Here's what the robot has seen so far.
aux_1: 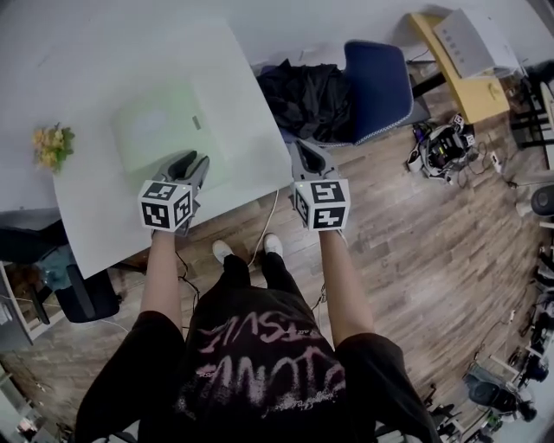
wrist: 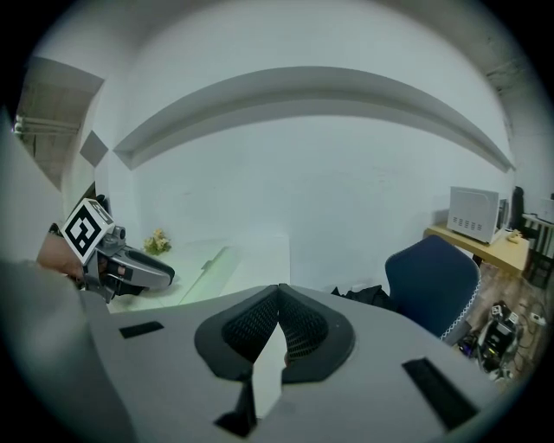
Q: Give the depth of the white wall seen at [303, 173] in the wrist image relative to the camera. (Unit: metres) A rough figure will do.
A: 0.56
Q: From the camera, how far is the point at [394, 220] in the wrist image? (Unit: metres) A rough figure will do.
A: 0.57
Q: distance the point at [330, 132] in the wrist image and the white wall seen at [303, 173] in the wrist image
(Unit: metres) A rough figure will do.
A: 0.23
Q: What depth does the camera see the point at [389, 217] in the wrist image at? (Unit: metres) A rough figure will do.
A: 0.57
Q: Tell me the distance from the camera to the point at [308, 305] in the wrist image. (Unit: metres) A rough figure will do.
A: 0.07
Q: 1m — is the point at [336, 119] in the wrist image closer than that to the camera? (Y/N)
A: Y
